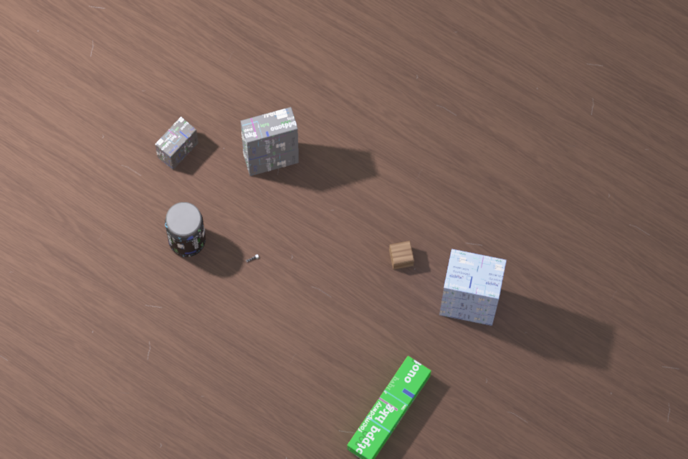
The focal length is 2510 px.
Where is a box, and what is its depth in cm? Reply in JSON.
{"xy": [472, 287], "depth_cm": 404.0}
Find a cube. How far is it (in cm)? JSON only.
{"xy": [401, 254], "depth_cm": 419.3}
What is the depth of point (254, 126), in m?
4.110
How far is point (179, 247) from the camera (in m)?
4.172
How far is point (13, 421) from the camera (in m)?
4.138
